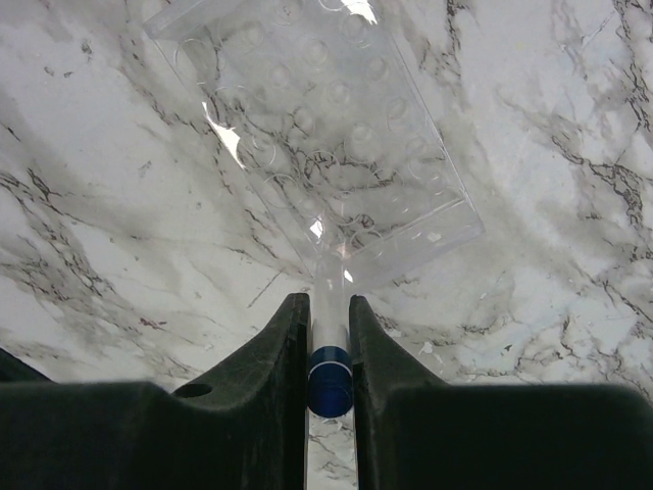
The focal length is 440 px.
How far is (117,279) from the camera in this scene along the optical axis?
0.237 metres

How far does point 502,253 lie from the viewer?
224 mm

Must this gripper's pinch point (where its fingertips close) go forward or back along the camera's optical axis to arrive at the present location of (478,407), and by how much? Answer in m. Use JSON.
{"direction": "back", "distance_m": 0.117}

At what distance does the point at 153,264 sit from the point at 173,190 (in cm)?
4.3

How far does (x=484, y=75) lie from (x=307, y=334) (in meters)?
0.143

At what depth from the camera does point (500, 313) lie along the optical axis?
0.783ft

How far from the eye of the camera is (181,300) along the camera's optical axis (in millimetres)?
241

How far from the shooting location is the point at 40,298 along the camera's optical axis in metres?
0.244

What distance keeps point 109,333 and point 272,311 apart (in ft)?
0.306

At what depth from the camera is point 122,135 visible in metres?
0.207

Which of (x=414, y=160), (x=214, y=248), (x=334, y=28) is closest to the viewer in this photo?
(x=334, y=28)

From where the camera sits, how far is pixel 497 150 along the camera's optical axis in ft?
0.667

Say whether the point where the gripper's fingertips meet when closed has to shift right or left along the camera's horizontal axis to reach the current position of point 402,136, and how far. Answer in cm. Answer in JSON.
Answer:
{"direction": "right", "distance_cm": 3.3}

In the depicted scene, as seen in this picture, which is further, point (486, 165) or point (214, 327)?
point (214, 327)

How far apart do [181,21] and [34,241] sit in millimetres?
134

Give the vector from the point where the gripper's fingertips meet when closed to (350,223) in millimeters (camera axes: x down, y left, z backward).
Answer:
(-31, -10, -71)

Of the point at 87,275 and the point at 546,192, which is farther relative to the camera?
the point at 87,275

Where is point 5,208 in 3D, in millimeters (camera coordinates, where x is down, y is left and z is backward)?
(-18, 158, -223)

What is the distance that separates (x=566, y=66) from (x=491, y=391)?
0.660 ft

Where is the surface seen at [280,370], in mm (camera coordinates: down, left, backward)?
(24, 9, -85)

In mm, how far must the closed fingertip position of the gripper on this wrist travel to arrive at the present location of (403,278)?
91

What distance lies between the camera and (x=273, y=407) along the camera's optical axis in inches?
2.81

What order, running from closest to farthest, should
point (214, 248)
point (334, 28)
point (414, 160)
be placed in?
point (334, 28)
point (414, 160)
point (214, 248)

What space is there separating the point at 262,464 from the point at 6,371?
0.876ft

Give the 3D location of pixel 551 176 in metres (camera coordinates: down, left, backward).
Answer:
(-0.033, -0.108, -0.207)

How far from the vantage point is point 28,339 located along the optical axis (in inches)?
10.04
